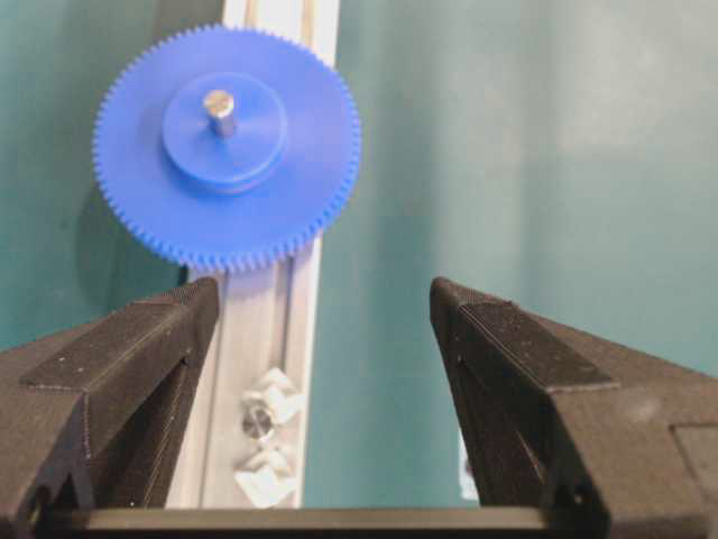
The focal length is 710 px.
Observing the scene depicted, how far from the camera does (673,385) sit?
88mm

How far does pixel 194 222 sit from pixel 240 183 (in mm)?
26

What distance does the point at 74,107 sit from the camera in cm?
35.9

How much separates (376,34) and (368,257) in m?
0.124

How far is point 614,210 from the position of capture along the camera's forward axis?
34.9cm

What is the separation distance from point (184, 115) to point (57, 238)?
0.316 feet

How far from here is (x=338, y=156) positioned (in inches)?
12.12

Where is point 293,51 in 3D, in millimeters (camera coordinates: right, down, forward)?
(-24, -96, 321)

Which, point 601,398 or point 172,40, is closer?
point 601,398

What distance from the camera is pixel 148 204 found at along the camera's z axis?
297 mm

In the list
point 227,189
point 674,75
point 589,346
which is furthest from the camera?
point 674,75

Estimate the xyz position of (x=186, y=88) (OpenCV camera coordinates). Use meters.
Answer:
(-0.068, -0.075, 0.304)

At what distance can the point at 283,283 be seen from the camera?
317mm

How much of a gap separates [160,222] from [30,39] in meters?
0.148

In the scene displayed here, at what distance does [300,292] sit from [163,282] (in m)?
0.069

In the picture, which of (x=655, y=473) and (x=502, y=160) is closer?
(x=655, y=473)

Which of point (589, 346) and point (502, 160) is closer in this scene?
point (589, 346)

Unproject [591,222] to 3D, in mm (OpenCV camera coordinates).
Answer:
(120, -20, 347)

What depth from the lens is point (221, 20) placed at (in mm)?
371

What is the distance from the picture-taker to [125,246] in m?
0.341

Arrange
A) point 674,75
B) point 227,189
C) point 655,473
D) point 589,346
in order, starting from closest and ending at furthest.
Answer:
point 655,473 → point 589,346 → point 227,189 → point 674,75

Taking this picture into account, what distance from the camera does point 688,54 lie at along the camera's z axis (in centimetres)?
37.7
